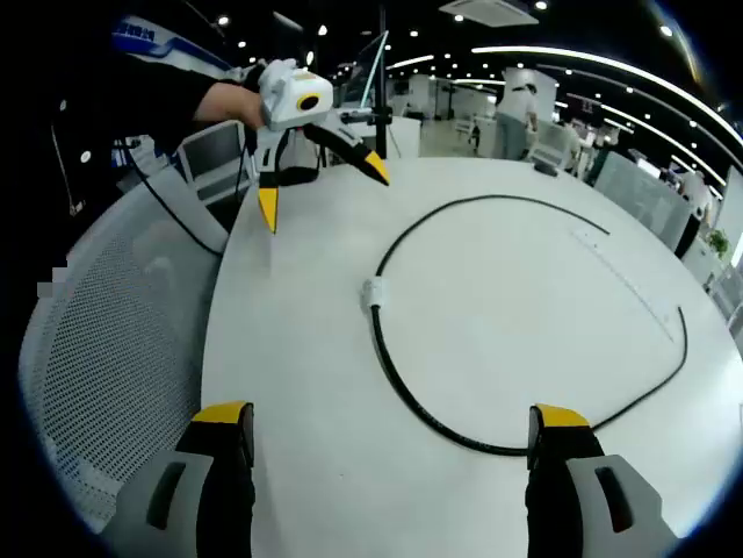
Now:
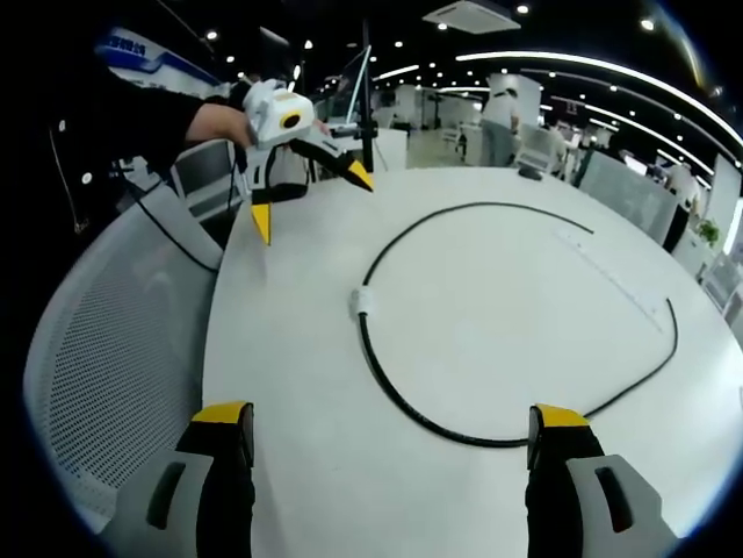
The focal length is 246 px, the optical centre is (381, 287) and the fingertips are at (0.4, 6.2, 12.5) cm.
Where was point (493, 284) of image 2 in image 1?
[510, 280]
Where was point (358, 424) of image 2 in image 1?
[367, 425]
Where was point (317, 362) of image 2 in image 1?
[326, 356]
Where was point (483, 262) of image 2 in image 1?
[500, 256]
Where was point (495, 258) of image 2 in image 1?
[511, 254]
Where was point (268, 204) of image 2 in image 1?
[276, 188]
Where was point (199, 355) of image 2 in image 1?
[200, 339]
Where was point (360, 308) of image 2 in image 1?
[372, 300]
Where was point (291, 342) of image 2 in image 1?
[299, 333]
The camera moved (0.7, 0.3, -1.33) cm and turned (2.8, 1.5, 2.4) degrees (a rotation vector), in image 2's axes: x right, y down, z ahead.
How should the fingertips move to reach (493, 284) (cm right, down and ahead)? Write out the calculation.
In image 1: (510, 280)
Lens distortion: small
With the camera's turn undone = (510, 280) rotated by (-2.8, -1.5, -2.4) degrees = (502, 287)
Shift in x = 502 - 493 = 9 px, too small to triangulate
Estimated depth ≈ 27.6 cm
Right of the camera ≈ 13.7 cm
Down from the camera ≈ -0.4 cm
From the fingertips = (right, down, depth) - fingertips = (13.7, -0.4, 27.6) - (0.4, 6.2, 12.5) = (13.3, -6.6, 15.1) cm
Between the fingers? no
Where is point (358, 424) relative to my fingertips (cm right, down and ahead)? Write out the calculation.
In image 1: (367, 425)
Lens distortion: large, but it has little effect on this depth
With the camera's turn undone = (367, 425) rotated by (-2.8, -1.5, -2.4) degrees = (366, 442)
Shift in y = 442 - 424 = 18 px
Pixels from centre = 442 - 287 = 155 px
Depth = (focal length · move down - pixels from centre · move ahead) / shift = (246 · 0.3 - 155 · (-1.33)) / 18 = (73.8 - (-206.15)) / 18 = 279.95 / 18 = 15.6 cm
Right of the camera ≈ -1.6 cm
Down from the camera ≈ 9.8 cm
From the fingertips = (right, down, depth) - fingertips = (-1.6, 9.8, 15.6) - (0.4, 6.2, 12.5) = (-2.0, 3.6, 3.1) cm
Between the fingers? no
